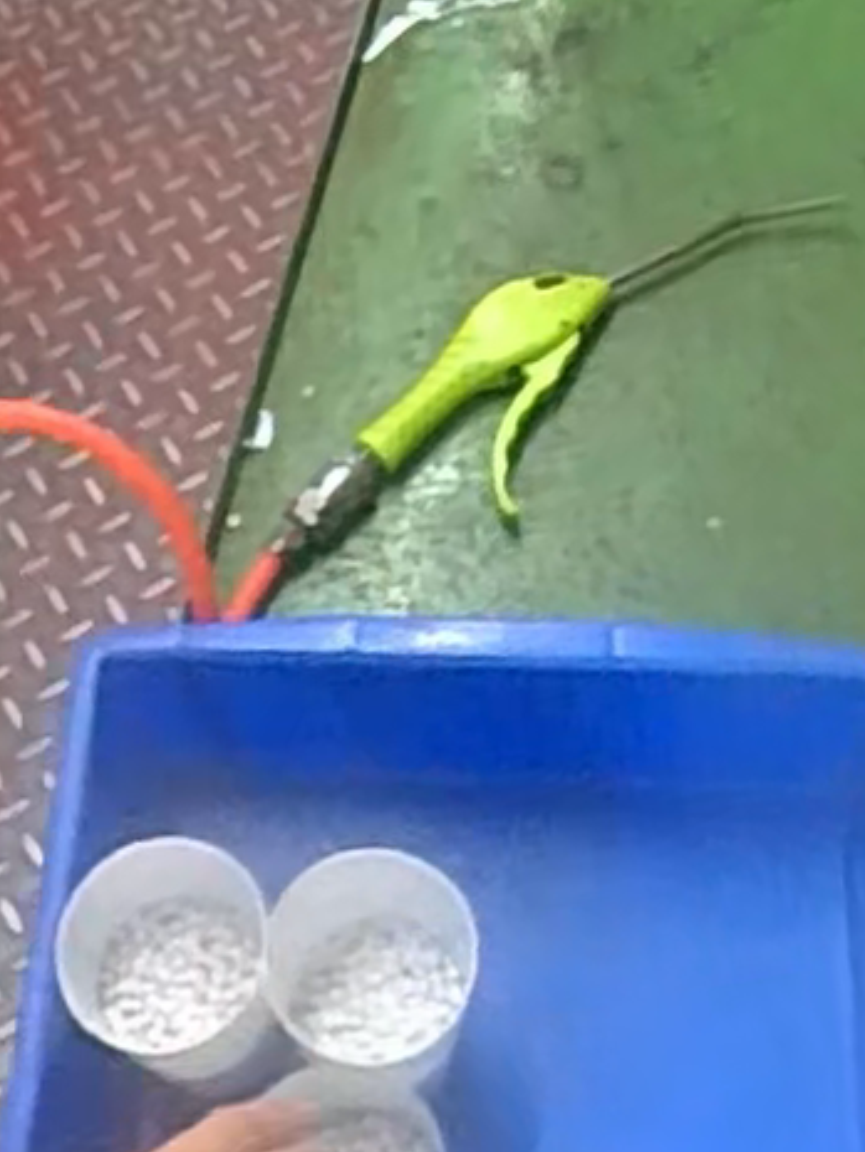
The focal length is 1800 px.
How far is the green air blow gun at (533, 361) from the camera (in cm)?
77.3
